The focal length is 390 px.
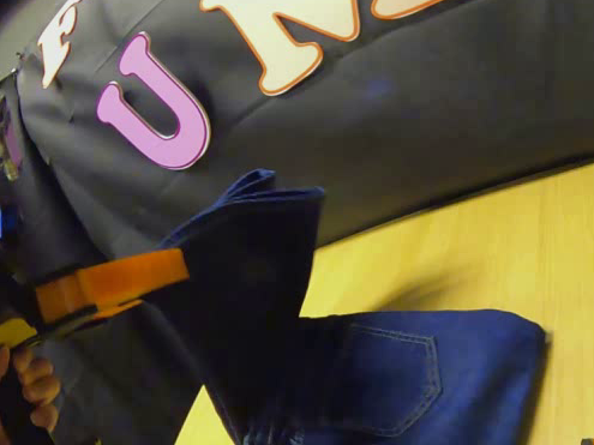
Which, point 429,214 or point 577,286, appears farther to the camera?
point 429,214

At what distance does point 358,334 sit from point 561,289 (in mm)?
218

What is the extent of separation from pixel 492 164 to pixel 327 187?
293 mm

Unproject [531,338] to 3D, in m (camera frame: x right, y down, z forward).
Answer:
(0.192, 0.110, 0.262)

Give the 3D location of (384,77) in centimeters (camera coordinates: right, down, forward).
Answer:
(10.2, -23.8, 51.3)

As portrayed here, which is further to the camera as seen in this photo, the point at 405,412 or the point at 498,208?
the point at 498,208

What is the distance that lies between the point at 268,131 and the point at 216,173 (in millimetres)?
179

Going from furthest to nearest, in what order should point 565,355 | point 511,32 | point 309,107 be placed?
point 309,107 → point 511,32 → point 565,355

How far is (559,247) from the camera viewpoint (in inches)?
13.85

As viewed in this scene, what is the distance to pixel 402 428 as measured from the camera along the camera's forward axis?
10.38 inches

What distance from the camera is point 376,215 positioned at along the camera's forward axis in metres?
0.70

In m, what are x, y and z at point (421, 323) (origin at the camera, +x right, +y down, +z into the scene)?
(0.115, 0.107, 0.333)

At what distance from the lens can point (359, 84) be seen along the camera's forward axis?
0.54 metres

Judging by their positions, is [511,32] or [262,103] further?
[262,103]

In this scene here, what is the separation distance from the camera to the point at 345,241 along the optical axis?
80.0 centimetres

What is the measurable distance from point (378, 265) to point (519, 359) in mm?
371

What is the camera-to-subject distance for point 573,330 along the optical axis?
0.26 meters

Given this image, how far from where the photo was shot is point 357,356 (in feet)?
1.17

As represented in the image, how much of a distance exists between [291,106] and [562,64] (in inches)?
15.95

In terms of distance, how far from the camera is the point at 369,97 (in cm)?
54.4

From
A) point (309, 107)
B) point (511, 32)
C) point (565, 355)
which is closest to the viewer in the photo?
point (565, 355)

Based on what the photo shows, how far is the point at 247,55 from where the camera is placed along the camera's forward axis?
58.3cm

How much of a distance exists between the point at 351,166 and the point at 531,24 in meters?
0.38
